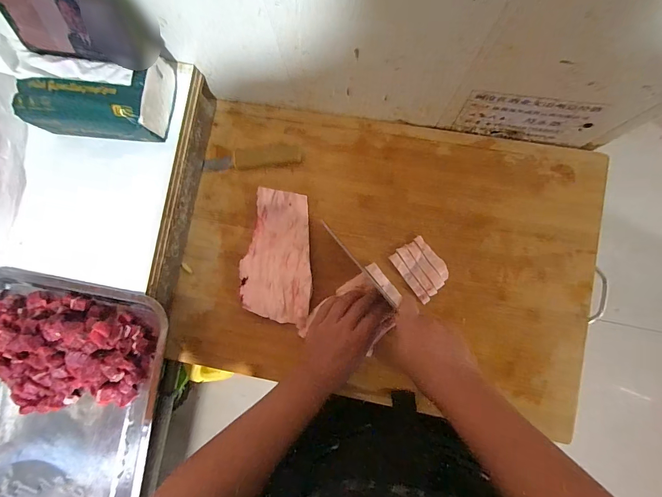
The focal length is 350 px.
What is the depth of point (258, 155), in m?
0.503
